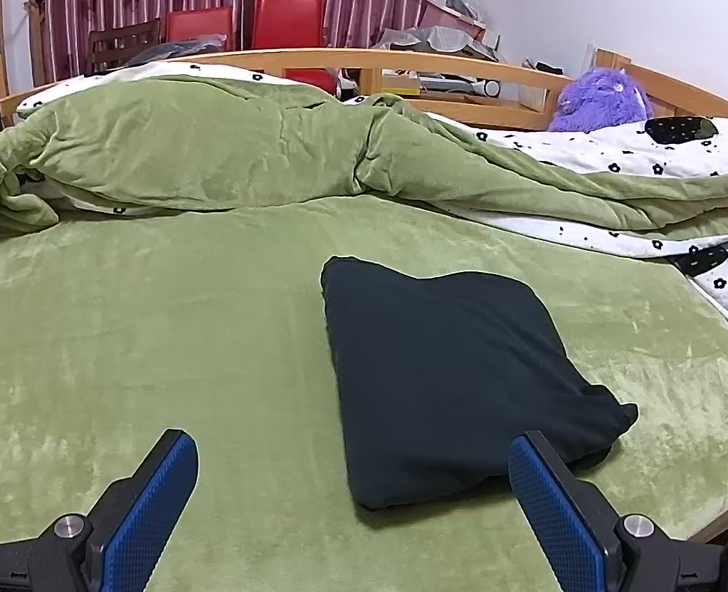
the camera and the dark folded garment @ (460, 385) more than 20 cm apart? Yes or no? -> Yes.
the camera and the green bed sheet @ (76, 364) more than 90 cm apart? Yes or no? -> No.
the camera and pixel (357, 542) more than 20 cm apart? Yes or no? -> Yes.
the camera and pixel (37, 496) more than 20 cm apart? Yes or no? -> Yes.
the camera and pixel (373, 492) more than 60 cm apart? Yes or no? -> No.
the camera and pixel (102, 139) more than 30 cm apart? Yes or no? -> Yes.
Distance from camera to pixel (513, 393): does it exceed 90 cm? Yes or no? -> No.
